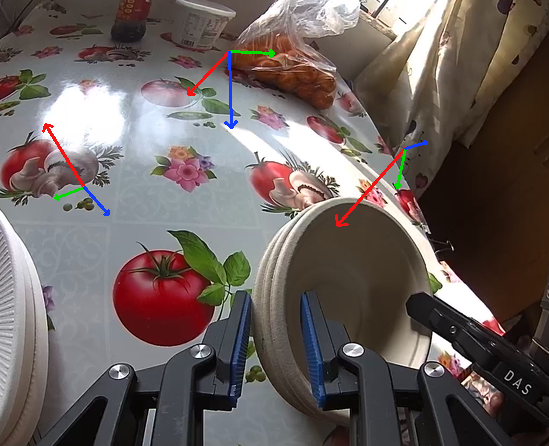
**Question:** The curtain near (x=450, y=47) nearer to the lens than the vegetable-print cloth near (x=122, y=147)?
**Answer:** no

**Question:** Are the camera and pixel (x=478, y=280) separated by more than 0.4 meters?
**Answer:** yes

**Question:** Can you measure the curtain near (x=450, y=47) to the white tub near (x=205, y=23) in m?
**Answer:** 0.554 meters

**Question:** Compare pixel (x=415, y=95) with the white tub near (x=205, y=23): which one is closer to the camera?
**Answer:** the white tub near (x=205, y=23)

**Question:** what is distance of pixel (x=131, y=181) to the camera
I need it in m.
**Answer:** 0.199 meters

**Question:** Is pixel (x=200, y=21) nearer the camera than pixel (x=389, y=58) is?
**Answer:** yes

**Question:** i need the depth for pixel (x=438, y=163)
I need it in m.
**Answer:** 0.615 meters

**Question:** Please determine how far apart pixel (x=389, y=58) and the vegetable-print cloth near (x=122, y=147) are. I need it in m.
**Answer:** 0.741 meters

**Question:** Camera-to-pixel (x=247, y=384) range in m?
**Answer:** 0.151 meters

